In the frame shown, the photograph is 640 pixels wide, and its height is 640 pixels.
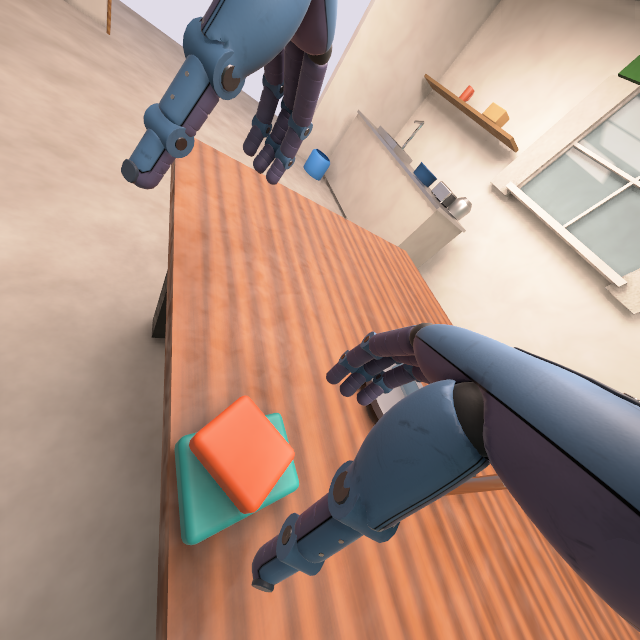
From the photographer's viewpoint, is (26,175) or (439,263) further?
(439,263)

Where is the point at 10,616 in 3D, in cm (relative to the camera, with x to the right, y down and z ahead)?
(-67.7, 64.8, 52.8)

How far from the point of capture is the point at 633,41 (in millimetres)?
1999

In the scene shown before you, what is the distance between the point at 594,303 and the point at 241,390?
2.928 m

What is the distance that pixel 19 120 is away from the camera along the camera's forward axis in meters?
1.199

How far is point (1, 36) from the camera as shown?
143.1cm

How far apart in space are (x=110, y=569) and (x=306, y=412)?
78.8cm

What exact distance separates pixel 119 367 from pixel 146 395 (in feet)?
0.468

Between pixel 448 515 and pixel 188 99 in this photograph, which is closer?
pixel 188 99

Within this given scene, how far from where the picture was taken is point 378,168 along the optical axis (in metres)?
2.865

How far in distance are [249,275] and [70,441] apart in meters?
0.796

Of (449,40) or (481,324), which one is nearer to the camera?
(481,324)

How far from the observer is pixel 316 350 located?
0.459m

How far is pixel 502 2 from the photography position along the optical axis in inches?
110.49

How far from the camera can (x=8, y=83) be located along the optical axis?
50.38 inches

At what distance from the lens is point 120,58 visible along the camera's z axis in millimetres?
2100

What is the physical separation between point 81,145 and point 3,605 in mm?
1895

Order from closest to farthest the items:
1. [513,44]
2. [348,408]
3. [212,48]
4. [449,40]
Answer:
[212,48] → [348,408] → [513,44] → [449,40]

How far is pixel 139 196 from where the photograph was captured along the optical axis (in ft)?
4.544

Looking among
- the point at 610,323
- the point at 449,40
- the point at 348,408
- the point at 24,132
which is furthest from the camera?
the point at 449,40

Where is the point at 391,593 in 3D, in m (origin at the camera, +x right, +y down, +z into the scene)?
(0.089, 0.340, 0.300)

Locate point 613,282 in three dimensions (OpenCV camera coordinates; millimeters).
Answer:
(2265, -289, 1865)

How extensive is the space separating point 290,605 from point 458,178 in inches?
150.40
